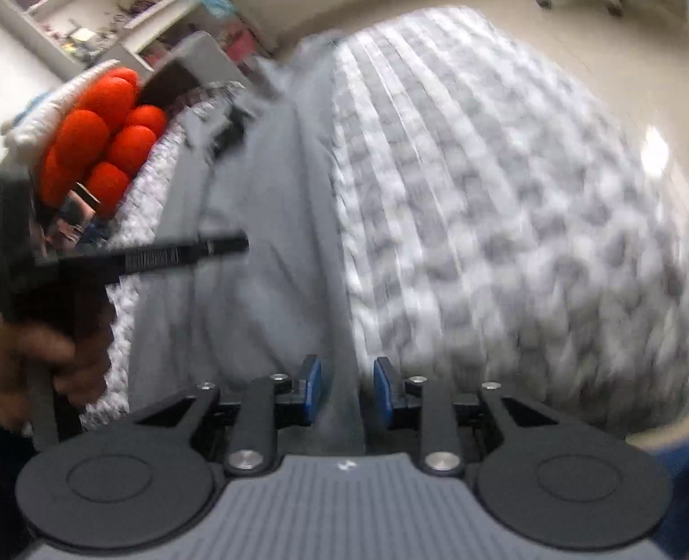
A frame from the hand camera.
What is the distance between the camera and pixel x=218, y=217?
As far as I can tell, pixel x=218, y=217 is 34.7 cm from the camera.

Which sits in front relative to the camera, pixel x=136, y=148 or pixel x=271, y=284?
Of pixel x=136, y=148 and pixel x=271, y=284, nearest the camera position is pixel x=271, y=284.

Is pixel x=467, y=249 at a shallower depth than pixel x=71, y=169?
Yes.

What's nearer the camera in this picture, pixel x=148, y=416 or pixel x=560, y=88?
When pixel x=148, y=416 and pixel x=560, y=88 are compared by distance to the camera, the closer is pixel x=148, y=416.

